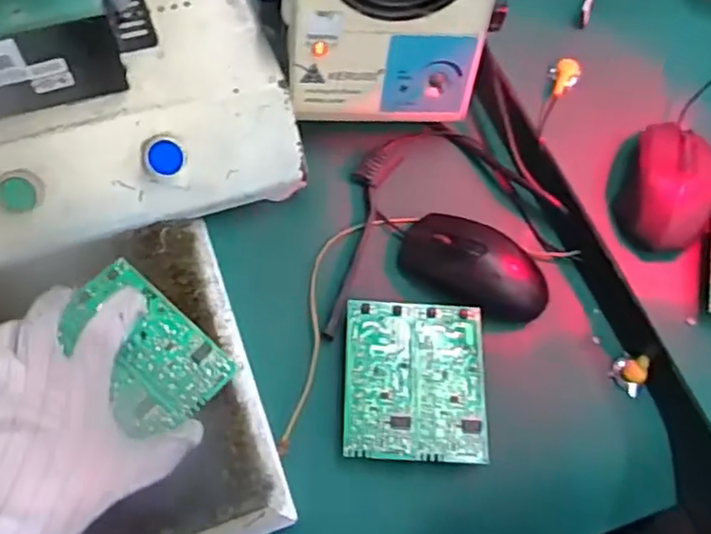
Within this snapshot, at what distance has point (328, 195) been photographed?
52.7 cm

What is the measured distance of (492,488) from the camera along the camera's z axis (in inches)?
18.25

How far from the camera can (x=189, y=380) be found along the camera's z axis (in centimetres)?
40.7

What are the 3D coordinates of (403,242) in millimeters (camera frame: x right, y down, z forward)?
(37, -19, 514)

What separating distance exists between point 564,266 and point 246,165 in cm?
25.9

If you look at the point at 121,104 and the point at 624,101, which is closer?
the point at 121,104

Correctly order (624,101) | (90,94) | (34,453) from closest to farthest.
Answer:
(34,453)
(90,94)
(624,101)

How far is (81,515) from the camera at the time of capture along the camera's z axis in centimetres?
33.2

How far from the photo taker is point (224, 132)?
472mm

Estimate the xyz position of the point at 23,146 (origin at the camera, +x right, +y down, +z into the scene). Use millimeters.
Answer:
(-223, -81, 428)

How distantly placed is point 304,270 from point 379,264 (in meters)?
0.059

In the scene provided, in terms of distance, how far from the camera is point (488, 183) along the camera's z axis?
553mm

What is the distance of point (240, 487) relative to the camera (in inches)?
16.20

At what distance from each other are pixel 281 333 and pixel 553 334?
200 millimetres

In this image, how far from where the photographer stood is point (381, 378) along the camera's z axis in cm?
45.2

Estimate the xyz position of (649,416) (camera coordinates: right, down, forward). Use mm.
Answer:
(209, 107, 475)

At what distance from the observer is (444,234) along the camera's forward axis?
499mm

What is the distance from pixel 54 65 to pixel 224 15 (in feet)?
0.463

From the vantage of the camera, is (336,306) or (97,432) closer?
(97,432)

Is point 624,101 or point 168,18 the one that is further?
point 624,101

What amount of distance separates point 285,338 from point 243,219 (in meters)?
0.105

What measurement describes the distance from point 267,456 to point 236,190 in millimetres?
193

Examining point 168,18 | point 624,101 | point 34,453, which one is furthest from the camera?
point 624,101
